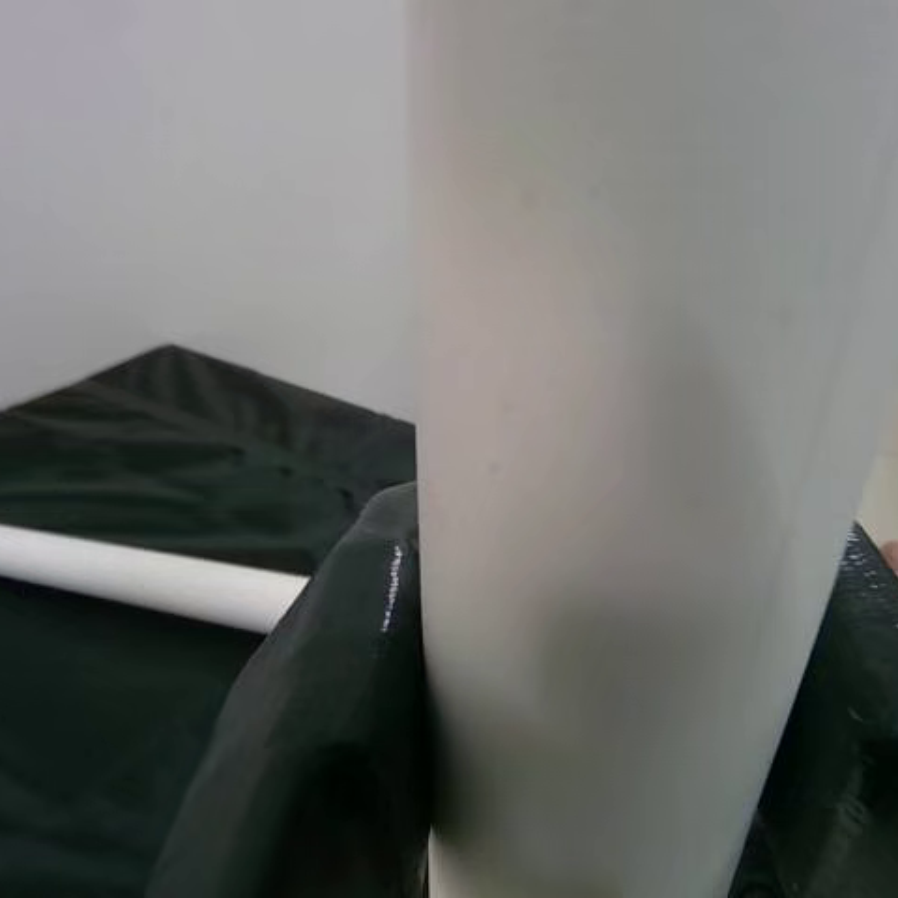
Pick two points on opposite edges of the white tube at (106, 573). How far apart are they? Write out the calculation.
Actual span: about 2.6 cm
Endpoints: (102, 598), (111, 544)
Apparent span = sqrt((111 - 102)^2 + (598 - 544)^2) = 55 px
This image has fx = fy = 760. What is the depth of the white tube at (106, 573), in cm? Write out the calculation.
Depth = focal length * actual span / apparent span = 760 * 2.6 / 55 = 35.9 cm
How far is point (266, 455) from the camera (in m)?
0.50
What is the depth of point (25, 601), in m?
0.37
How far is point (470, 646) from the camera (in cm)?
5.8
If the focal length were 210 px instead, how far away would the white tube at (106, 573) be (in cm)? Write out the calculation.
Depth = focal length * actual span / apparent span = 210 * 2.6 / 55 = 9.9 cm
